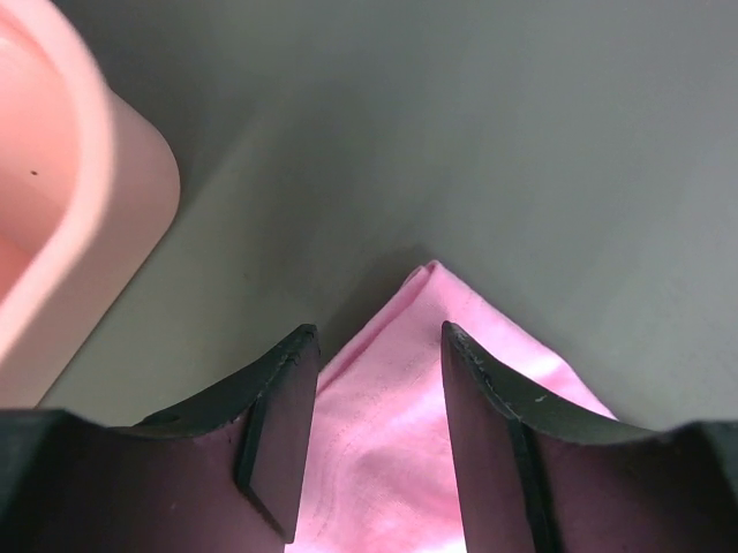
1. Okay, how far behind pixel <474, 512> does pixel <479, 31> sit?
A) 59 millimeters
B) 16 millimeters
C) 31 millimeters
A
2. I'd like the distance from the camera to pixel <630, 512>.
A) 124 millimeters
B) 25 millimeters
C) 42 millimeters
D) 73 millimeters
C
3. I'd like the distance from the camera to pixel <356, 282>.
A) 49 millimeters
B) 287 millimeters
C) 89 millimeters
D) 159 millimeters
D
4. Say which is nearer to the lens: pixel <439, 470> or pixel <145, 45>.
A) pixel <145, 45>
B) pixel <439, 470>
A
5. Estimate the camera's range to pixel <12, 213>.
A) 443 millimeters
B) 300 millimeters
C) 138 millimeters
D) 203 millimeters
C
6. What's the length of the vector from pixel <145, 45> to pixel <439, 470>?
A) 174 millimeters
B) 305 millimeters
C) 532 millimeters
A
